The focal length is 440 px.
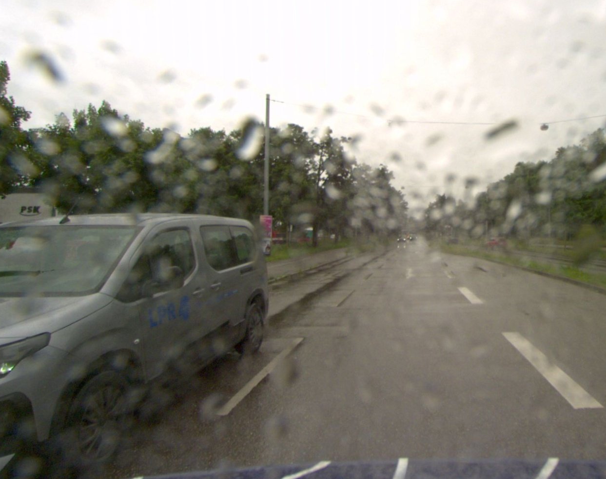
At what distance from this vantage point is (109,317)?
11.9 ft

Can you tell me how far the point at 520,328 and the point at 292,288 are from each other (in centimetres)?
906

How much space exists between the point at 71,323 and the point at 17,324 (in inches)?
11.2

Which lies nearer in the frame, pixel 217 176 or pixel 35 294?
pixel 35 294

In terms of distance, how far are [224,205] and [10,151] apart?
17.6 metres

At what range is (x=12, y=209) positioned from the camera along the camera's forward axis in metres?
49.8

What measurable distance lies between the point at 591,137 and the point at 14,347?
80.0 meters

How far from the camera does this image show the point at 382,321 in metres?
8.55

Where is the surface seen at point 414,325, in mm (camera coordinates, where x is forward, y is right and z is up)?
(7837, 2061, -1559)

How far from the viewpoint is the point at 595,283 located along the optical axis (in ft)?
36.2

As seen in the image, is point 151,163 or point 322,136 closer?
point 151,163

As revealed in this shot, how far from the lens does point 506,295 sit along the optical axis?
1069 cm

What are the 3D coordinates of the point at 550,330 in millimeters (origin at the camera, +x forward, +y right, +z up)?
(6595, 4064, -1518)

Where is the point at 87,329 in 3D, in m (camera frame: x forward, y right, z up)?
(3.37, -1.36, -0.60)

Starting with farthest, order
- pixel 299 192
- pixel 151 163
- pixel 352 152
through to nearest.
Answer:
pixel 352 152 → pixel 299 192 → pixel 151 163

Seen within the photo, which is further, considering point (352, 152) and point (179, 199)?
point (352, 152)

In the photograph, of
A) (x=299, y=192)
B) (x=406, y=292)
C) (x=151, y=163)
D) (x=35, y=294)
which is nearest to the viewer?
(x=35, y=294)

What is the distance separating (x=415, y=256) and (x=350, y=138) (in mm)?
19319

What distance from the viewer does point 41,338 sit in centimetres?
313

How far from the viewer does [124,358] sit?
362 centimetres

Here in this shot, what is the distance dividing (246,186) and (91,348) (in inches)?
1419

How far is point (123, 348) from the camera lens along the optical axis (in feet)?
11.8

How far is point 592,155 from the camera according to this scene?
6591 centimetres
